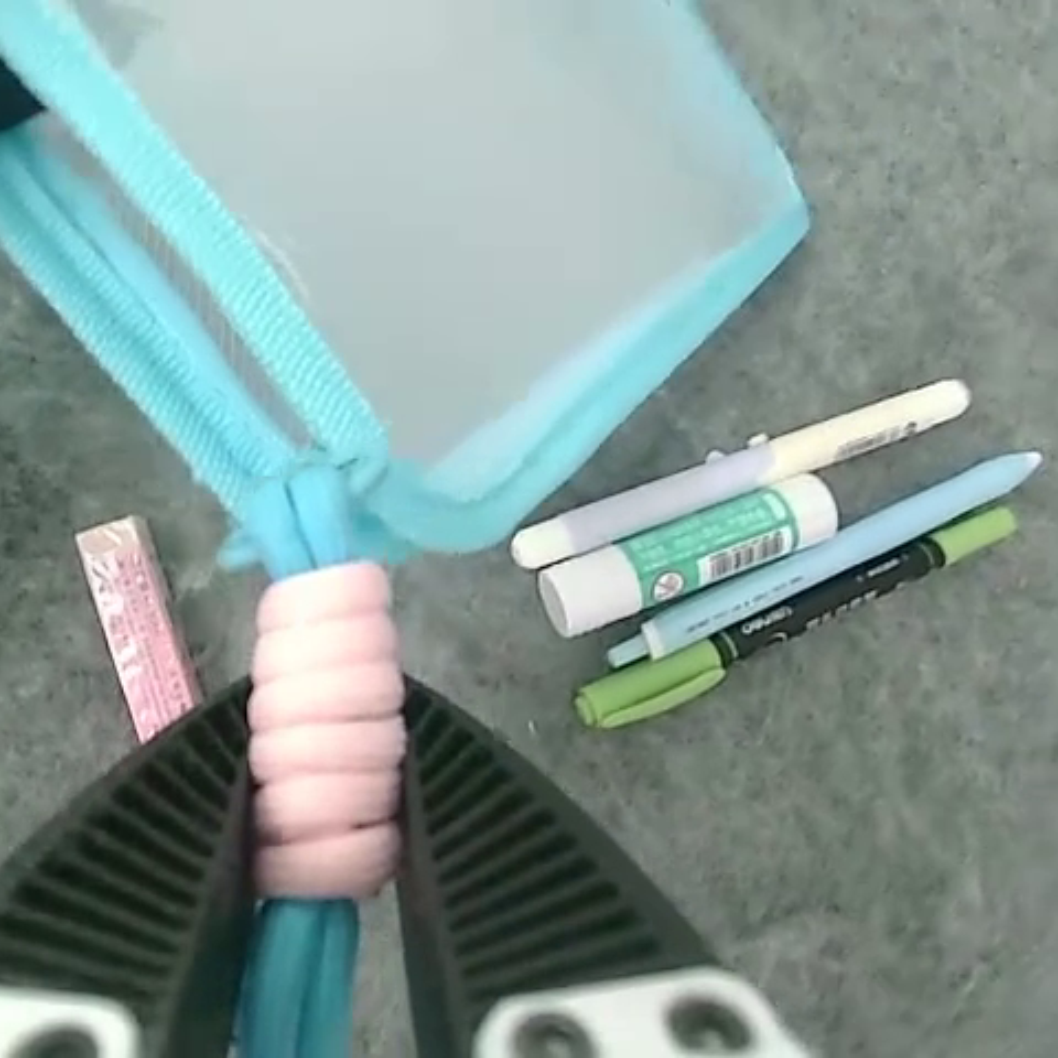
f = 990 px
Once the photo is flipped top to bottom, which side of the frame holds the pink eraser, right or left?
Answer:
Left.
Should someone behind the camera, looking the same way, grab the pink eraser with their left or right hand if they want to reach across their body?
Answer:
Right.
